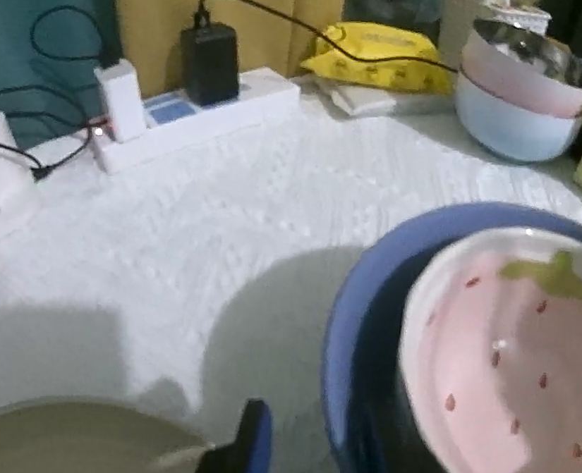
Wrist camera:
Q: If I'm looking through this camera, how far away is the spot at pixel column 60, row 19, in inches? No need to be exact. Answer in a sentence.
A: I'd estimate 13 in.
Q: Please tell me whether the spot at pixel column 535, row 99 or the spot at pixel column 173, row 328 is farther from the camera. Tell me briefly.
A: Farther: the spot at pixel column 535, row 99
Q: Camera distance of the spot at pixel column 176, row 373, in inches? No need to be exact. Tell me briefly.
A: 8 in, roughly.
Q: camera distance: the spot at pixel column 288, row 49 less than the spot at pixel column 300, row 450?
A: Nope
